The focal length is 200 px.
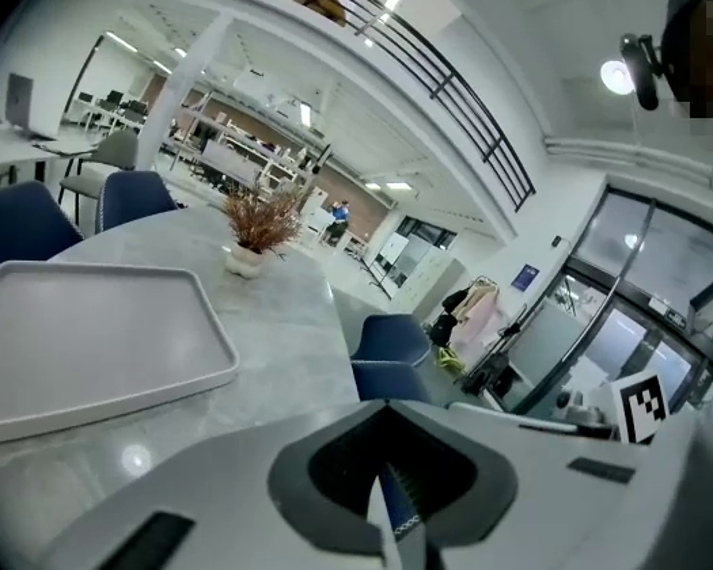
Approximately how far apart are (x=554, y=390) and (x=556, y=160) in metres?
4.57

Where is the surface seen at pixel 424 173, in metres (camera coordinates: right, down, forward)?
(1.274, -2.230, 3.679)

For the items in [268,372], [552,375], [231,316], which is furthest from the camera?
[552,375]

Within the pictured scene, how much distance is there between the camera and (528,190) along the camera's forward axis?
317.1 centimetres

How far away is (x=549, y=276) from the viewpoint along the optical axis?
8.162ft

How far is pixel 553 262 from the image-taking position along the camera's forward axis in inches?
96.79

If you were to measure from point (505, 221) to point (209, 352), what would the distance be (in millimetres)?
4295

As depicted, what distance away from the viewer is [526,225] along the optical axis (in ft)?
10.24

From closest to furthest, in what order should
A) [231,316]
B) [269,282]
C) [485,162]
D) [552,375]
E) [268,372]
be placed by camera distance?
[268,372] < [231,316] < [269,282] < [552,375] < [485,162]

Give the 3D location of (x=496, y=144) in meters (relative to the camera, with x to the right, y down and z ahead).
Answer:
(2.242, -2.437, 2.656)

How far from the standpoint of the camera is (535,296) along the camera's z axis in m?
2.59

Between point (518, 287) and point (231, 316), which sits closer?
point (231, 316)

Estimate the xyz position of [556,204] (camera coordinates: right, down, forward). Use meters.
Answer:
(3.602, -1.613, 2.684)

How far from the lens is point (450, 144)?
2391 mm

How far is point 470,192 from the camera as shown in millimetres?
2764

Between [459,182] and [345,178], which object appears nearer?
[459,182]

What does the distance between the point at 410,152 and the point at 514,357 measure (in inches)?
157.31

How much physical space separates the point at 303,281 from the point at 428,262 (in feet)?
13.41

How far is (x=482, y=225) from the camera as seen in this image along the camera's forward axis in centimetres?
371.6

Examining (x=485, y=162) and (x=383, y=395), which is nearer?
(x=383, y=395)

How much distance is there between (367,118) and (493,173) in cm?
232.9

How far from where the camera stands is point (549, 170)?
116.95 inches

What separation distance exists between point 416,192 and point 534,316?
11.778ft
